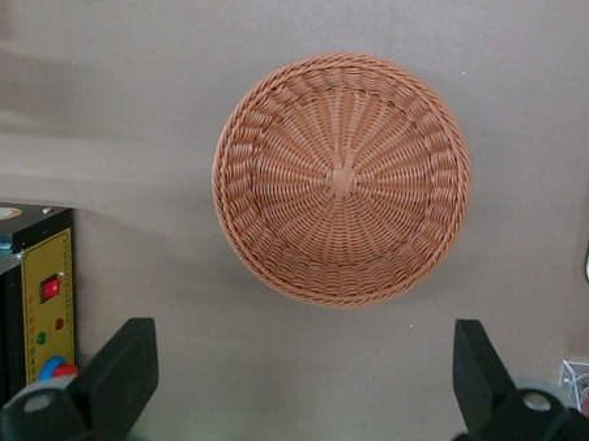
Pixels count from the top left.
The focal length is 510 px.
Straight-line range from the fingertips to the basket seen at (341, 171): 45 cm.
